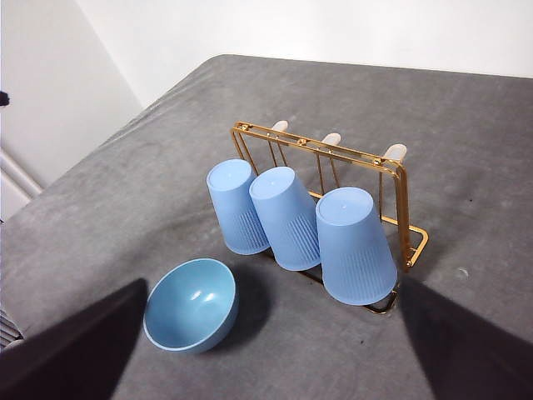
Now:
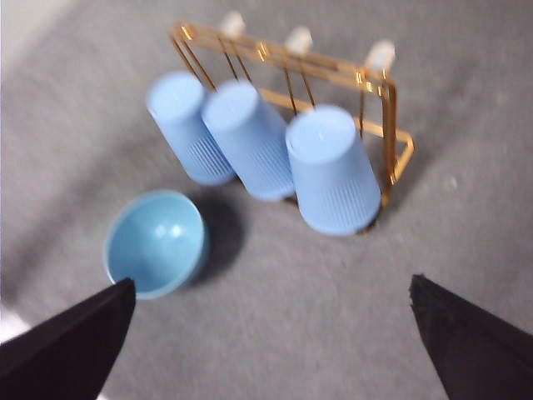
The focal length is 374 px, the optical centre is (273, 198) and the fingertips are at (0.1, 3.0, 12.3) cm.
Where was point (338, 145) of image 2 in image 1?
[358, 214]
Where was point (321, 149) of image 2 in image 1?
[343, 216]
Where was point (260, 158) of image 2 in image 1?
[293, 230]
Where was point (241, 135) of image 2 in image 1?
[279, 205]
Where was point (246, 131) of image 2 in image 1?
[283, 202]
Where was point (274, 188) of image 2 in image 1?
[302, 261]
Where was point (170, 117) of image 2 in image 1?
[223, 191]
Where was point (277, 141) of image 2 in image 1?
[308, 216]
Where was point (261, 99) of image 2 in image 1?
[297, 179]
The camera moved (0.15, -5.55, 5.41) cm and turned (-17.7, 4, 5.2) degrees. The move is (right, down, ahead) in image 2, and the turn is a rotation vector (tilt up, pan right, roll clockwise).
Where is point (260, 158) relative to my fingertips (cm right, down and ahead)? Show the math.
Match in image 1: (293, 230)
Lens distortion: small
With the camera's turn undone = (293, 230) rotated by (17.7, -4, -5.2) degrees = (264, 112)
Shift in y = 112 − 158 = -46 px
Pixels from centre = 112 − 198 = -86 px
Depth = (focal length × move down − pixels from centre × move ahead) / shift = (374 × (-5.55) − (-86) × 5.41) / (-46) = (-2075.7 − (-465.26)) / (-46) = -1610.44 / (-46) = 35.0 cm
Right of the camera = (x − centre x) × depth / focal length = (260 − 273) × 35.0 / 374 = -1.2 cm
Down from the camera = (y − centre y) × depth / focal length = (158 − 198) × 35.0 / 374 = -3.7 cm
Offset = (right, down, depth) − fingertips = (-1.2, -3.7, 35.0) − (0.1, 3.0, 12.3) = (-1.3, -6.7, 22.7) cm
Would the fingertips close on that exact spot? no
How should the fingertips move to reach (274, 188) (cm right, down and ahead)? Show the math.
Match in image 1: (302, 261)
Lens distortion: small
With the camera's turn undone = (302, 261) rotated by (17.7, -4, -5.2) degrees = (276, 143)
Shift in y = 143 − 188 = -45 px
Pixels from centre = 143 − 198 = -55 px
Depth = (focal length × move down − pixels from centre × move ahead) / shift = (374 × (-5.55) − (-55) × 5.41) / (-45) = (-2075.7 − (-297.55)) / (-45) = -1778.15 / (-45) = 39.5 cm
Right of the camera = (x − centre x) × depth / focal length = (274 − 273) × 39.5 / 374 = 0.1 cm
Down from the camera = (y − centre y) × depth / focal length = (188 − 198) × 39.5 / 374 = -1.1 cm
Offset = (right, down, depth) − fingertips = (0.1, -1.1, 39.5) − (0.1, 3.0, 12.3) = (0.0, -4.1, 27.2) cm
Would the fingertips close on that exact spot? no
